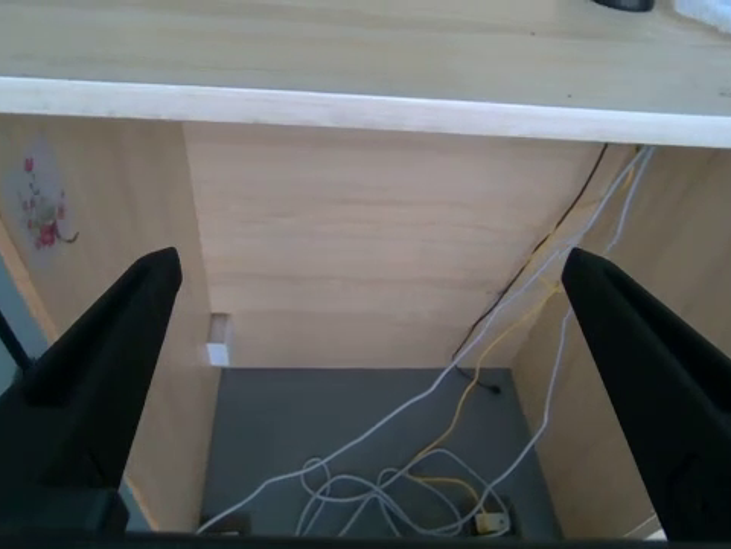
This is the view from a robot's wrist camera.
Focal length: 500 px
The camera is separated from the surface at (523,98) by 0.245 m.
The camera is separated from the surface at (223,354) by 1.034 m.
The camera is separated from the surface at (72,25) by 0.265 m.
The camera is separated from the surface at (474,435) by 1.159 m.
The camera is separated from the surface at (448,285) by 1.056 m.
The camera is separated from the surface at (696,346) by 0.100 m.
